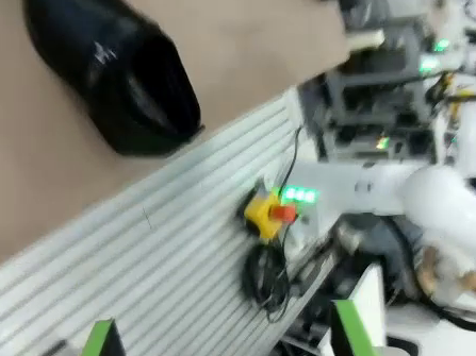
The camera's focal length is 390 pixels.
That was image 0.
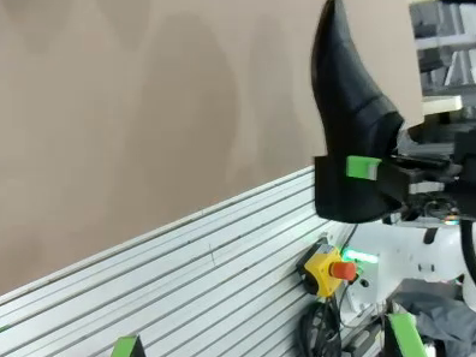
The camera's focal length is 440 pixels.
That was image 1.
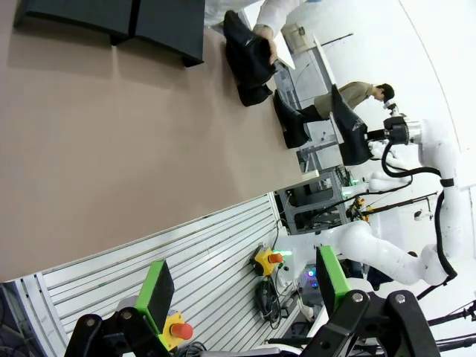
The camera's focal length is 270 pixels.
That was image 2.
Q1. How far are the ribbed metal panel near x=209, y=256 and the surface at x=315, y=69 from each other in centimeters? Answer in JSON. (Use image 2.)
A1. {"answer_cm": 439.5}

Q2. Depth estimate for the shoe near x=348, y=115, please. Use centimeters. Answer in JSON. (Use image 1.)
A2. {"answer_cm": 46.5}

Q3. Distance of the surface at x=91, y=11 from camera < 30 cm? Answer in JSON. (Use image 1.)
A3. {"answer": false}

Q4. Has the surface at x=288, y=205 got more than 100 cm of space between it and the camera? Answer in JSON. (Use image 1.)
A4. {"answer": false}

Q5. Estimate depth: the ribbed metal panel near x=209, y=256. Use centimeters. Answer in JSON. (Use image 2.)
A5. {"answer_cm": 77.5}

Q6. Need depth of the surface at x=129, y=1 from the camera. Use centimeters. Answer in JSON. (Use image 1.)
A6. {"answer_cm": 43.8}

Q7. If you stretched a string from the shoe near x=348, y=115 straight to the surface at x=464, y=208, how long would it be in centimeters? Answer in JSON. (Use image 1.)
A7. {"answer_cm": 16.5}

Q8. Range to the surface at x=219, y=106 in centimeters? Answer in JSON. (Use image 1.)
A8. {"answer_cm": 52.8}

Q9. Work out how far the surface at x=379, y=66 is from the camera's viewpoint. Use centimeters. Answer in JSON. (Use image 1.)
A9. {"answer_cm": 81.5}

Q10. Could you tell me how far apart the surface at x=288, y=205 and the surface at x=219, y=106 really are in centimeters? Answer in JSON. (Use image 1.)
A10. {"answer_cm": 35.4}

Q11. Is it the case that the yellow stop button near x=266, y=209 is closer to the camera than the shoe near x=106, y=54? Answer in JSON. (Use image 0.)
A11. {"answer": false}

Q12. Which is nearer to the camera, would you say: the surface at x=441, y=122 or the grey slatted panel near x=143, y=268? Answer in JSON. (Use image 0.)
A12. {"answer": "grey slatted panel near x=143, y=268"}

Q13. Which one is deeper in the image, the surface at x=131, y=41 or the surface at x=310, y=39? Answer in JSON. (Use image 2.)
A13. {"answer": "surface at x=310, y=39"}

